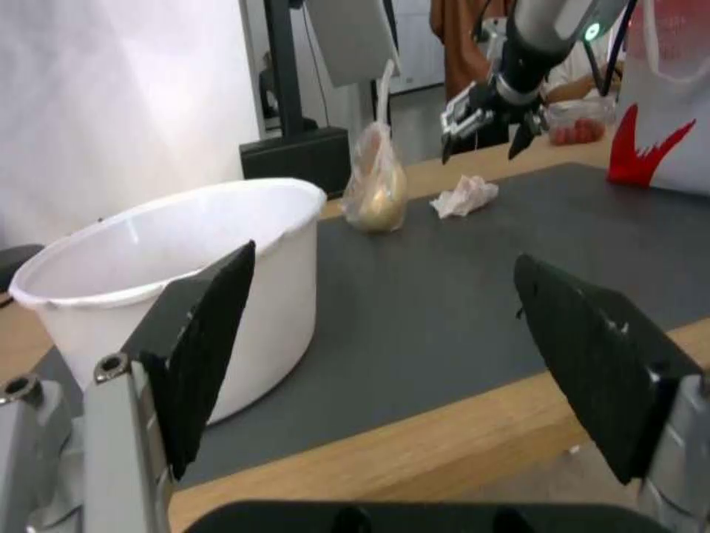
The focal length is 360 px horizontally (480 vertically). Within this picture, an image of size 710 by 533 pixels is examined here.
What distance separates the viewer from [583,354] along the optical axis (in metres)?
0.098

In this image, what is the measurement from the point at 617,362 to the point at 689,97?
1.654 ft

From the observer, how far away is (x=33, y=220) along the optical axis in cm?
70.7

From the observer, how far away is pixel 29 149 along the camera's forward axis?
0.678 m

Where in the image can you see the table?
(414,444)

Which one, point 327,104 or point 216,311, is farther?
point 327,104

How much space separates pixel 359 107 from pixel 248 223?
2.747m

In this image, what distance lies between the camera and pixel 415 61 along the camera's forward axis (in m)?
2.805

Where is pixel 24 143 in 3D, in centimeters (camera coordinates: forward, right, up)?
(67.4, -62.6, 17.6)

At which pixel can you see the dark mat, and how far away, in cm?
[444,281], 37.6 cm

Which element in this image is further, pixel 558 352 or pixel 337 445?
pixel 337 445

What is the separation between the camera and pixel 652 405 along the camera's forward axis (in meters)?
0.076

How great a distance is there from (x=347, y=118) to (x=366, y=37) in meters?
1.228

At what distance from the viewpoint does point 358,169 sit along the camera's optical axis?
49.9 centimetres

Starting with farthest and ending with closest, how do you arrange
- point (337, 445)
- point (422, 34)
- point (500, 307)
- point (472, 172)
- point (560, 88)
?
point (422, 34) > point (560, 88) > point (472, 172) > point (500, 307) > point (337, 445)

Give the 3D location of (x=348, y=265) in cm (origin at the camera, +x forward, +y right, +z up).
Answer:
(43.9, -0.7, 0.3)

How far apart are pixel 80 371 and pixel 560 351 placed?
27.9 centimetres

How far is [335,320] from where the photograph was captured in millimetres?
345

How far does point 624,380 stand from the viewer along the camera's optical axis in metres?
0.083
